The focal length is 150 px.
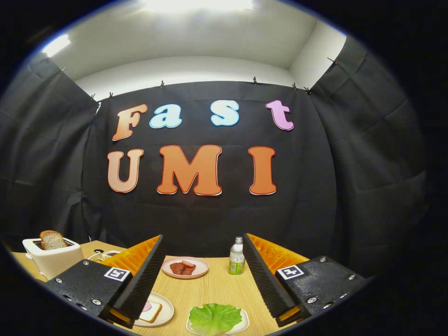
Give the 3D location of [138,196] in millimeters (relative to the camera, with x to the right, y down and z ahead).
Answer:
(-503, 190, 791)

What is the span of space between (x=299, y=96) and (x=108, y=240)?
191.0 cm

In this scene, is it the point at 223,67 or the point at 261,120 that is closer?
the point at 261,120

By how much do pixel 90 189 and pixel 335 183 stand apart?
1680 millimetres

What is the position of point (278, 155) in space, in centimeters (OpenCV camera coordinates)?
(32.1, -8.2, 87.1)

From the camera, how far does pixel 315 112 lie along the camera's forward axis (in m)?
0.95

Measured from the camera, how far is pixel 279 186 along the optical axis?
81.6 centimetres

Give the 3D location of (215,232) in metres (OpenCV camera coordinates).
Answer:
(-0.035, 0.388, 0.738)

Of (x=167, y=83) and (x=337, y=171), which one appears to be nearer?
(x=337, y=171)

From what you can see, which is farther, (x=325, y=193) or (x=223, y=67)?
(x=223, y=67)

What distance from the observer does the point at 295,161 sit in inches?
34.03

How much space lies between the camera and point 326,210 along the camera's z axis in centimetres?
75.2

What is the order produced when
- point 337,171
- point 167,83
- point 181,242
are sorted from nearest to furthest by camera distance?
1. point 181,242
2. point 337,171
3. point 167,83

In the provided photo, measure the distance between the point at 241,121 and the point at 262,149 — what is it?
25.3 centimetres

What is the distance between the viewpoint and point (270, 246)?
0.11 metres

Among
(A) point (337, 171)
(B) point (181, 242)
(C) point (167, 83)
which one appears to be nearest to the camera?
(B) point (181, 242)

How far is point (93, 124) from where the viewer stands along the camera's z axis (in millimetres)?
931

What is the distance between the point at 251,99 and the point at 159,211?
1.06 m

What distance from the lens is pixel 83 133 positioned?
0.84m

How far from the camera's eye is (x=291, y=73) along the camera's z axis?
133.5cm

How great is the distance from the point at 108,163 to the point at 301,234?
4.450 ft

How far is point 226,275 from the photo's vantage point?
0.44m

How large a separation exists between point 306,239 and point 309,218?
0.15m
